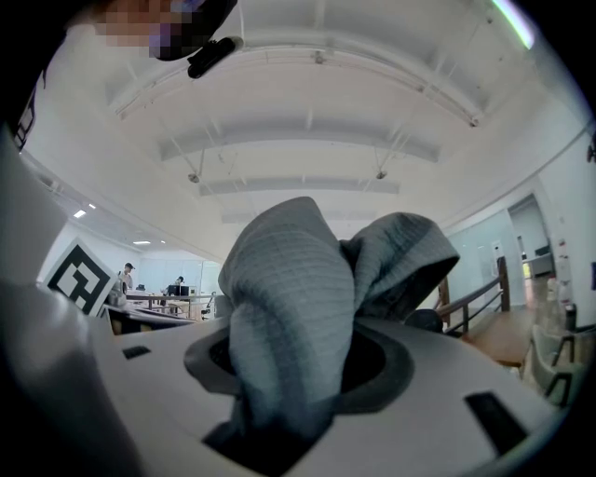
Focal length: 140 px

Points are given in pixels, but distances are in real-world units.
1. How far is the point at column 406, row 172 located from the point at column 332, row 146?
7.0 ft
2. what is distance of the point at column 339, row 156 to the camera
8.5 ft
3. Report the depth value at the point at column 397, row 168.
8.9 ft
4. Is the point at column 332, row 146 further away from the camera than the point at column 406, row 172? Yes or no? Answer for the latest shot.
no
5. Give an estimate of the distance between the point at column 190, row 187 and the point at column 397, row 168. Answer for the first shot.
16.6 ft
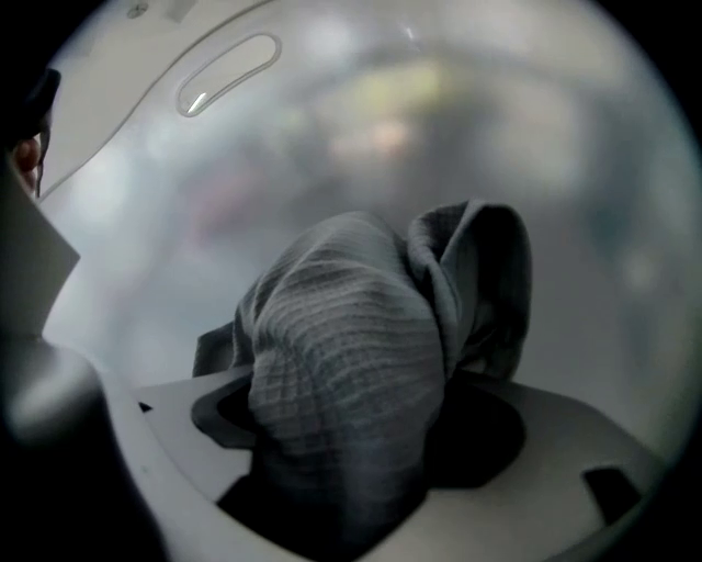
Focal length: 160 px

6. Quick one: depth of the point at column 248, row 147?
0.8 ft
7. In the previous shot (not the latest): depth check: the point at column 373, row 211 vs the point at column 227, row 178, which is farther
the point at column 373, row 211
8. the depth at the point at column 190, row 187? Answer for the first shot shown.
9.5 ft
